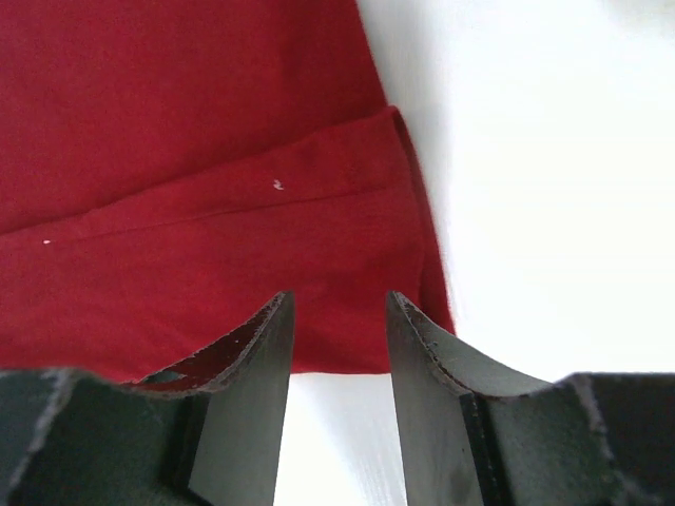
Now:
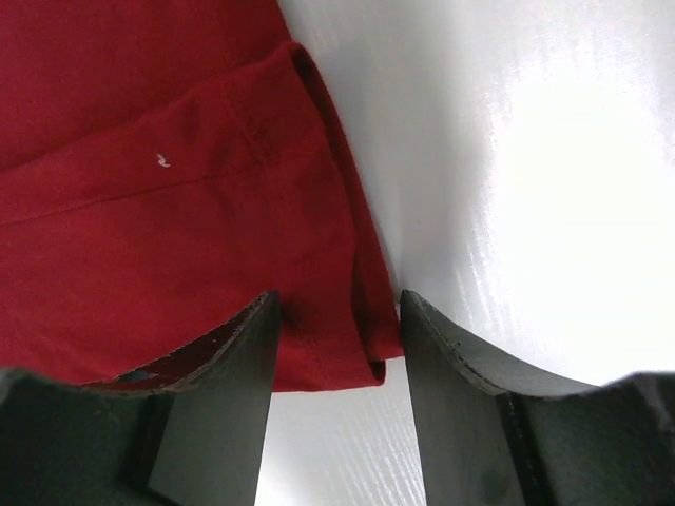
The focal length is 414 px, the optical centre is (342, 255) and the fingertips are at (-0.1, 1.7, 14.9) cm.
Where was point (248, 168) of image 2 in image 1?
[344, 194]
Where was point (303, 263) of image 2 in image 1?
[379, 268]
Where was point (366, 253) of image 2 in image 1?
[430, 265]
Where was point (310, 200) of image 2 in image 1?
[390, 222]
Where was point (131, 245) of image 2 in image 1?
[242, 248]
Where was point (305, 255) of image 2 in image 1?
[382, 263]
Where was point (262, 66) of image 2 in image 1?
[369, 122]
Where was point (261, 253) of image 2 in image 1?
[346, 262]
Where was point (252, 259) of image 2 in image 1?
[338, 266]
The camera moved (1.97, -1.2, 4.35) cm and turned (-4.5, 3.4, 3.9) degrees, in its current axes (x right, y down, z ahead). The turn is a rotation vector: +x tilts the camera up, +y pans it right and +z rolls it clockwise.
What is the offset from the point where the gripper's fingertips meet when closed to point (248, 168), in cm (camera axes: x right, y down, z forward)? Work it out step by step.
In image 1: (344, 194)
Lens distortion: small
Without the rotation = (344, 194) rotated by (4.5, -3.4, -3.9) degrees = (314, 161)
Parallax in x = 314 - 248 = 66 px
Pixels from centre = 314 - 342 = -28 px
Depth = (focal length * move right - pixels from centre * move ahead) / parallax = (414 * 1.97 - (-28) * 4.35) / 66 = (815.58 - (-121.8)) / 66 = 937.38 / 66 = 14.2 cm
Right of the camera = (x - centre x) * depth / focal length = (248 - 342) * 14.2 / 414 = -3.2 cm
Down from the camera = (y - centre y) * depth / focal length = (168 - 255) * 14.2 / 414 = -3.0 cm
From the fingertips = (right, down, depth) - fingertips = (-3.2, -3.0, 14.2) - (-0.1, 1.7, 14.9) = (-3.1, -4.7, -0.7) cm
Between the fingers? no
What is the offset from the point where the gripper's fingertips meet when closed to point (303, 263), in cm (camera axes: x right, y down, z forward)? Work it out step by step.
In image 1: (379, 268)
Lens distortion: small
Without the rotation = (379, 268) rotated by (4.5, -3.4, -3.9) degrees = (354, 234)
Parallax in x = 354 - 303 = 51 px
Pixels from centre = 354 - 342 = 12 px
Depth = (focal length * move right - pixels from centre * move ahead) / parallax = (414 * 1.97 - 12 * 4.35) / 51 = (815.58 - 52.2) / 51 = 763.38 / 51 = 15.0 cm
Right of the camera = (x - centre x) * depth / focal length = (303 - 342) * 15.0 / 414 = -1.4 cm
Down from the camera = (y - centre y) * depth / focal length = (263 - 255) * 15.0 / 414 = 0.3 cm
From the fingertips = (right, down, depth) - fingertips = (-1.4, 0.3, 15.0) - (-0.1, 1.7, 14.9) = (-1.3, -1.4, 0.1) cm
Between the fingers? maybe
